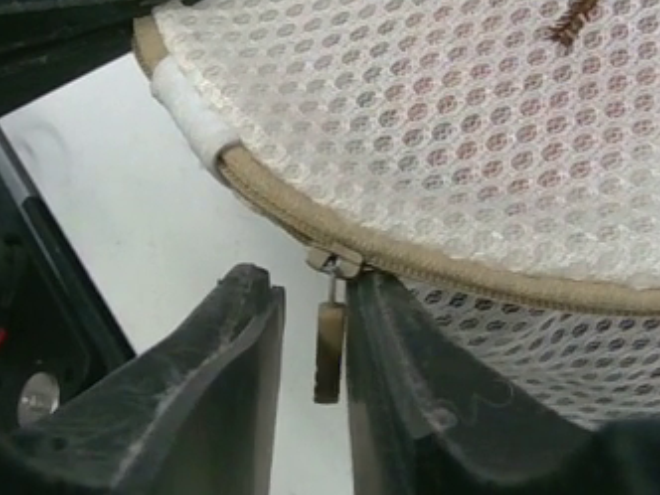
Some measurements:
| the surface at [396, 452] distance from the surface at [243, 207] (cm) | 31.1 |
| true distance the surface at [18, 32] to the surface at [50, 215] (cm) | 33.7 |
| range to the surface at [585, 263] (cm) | 13.1 |
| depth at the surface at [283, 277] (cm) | 35.4 |
